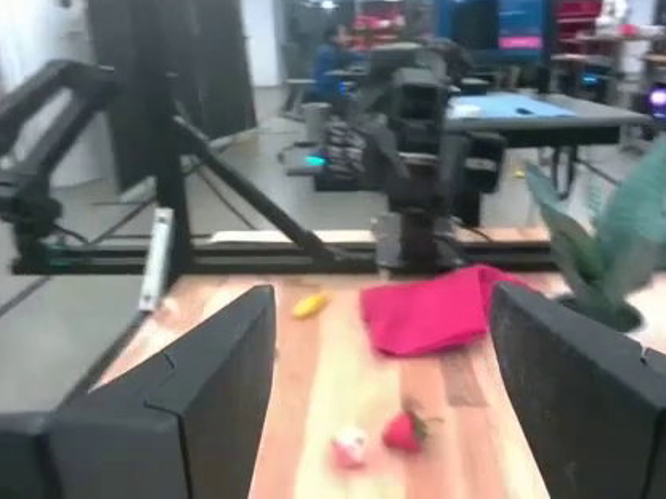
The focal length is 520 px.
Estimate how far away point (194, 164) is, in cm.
79.3
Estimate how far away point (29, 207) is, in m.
0.783
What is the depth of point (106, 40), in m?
3.681
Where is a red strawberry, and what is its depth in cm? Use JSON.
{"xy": [405, 432], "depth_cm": 44.1}
